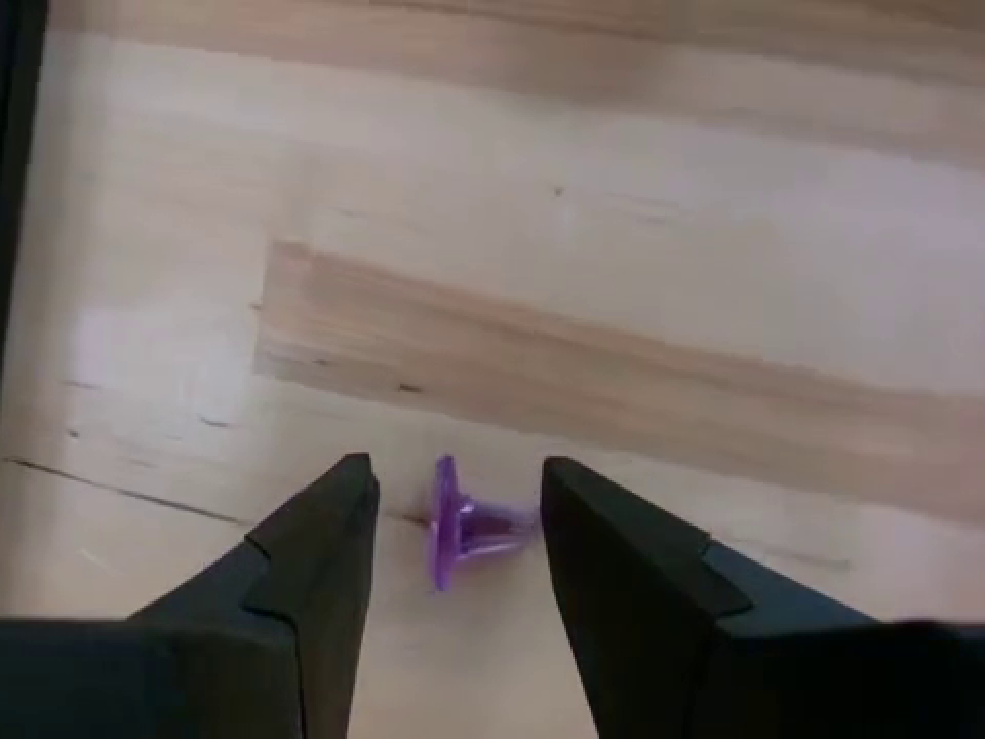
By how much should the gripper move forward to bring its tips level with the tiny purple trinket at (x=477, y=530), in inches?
0.2 inches

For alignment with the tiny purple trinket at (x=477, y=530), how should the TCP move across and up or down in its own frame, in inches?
0.1 inches to the right; 0.5 inches down

